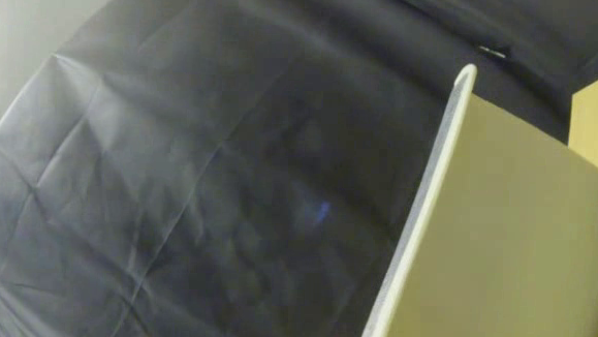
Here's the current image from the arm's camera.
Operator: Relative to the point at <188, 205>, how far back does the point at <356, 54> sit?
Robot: 0.120 metres
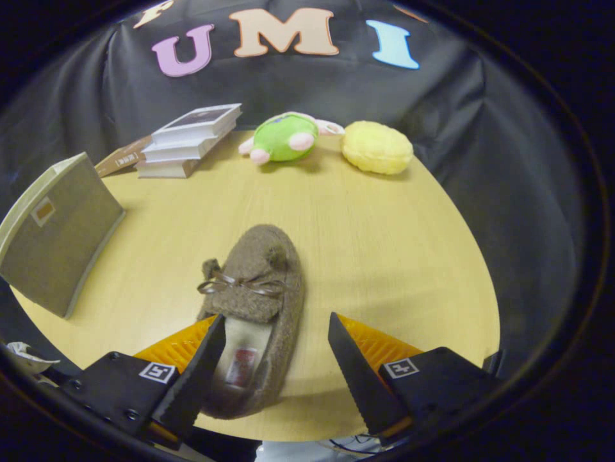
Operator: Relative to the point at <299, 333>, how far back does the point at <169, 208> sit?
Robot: 0.128 metres
